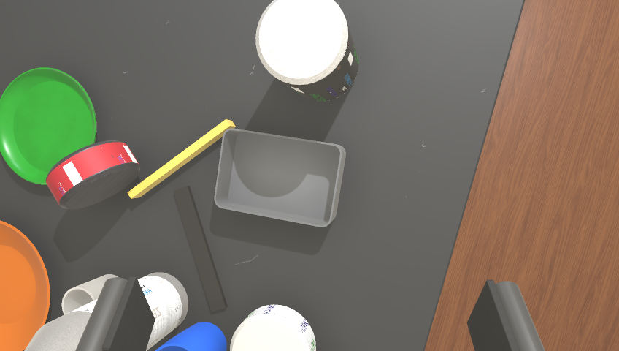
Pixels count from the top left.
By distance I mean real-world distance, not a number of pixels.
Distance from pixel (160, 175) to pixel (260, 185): 110 mm
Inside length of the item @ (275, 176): 117 mm
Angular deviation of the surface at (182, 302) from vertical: 1°
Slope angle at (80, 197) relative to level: 90°
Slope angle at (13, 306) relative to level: 0°
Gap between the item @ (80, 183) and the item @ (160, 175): 10 mm
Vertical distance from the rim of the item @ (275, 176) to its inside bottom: 33 mm
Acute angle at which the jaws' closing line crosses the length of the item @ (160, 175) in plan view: 35°
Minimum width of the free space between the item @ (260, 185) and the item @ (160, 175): 7 mm
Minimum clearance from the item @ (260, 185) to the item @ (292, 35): 40 mm
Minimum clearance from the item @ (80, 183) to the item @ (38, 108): 9 mm
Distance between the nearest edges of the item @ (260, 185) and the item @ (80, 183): 90 mm
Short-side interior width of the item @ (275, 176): 77 mm
